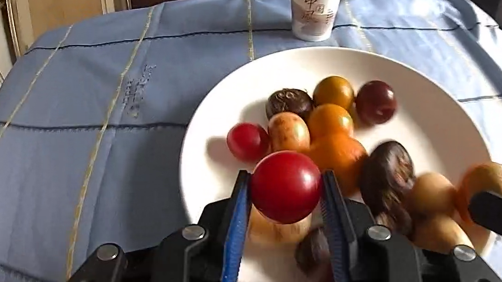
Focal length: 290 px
### To set a sponge in the opposite half of the image from the part of the white plate at [442, 141], should the robot put it in the left or right half?
left

### If the camera's far clipping plane were pulled steadily inward, which of the red tomato at [285, 181] or the large orange fruit at [341, 154] would get clipped first?
the large orange fruit

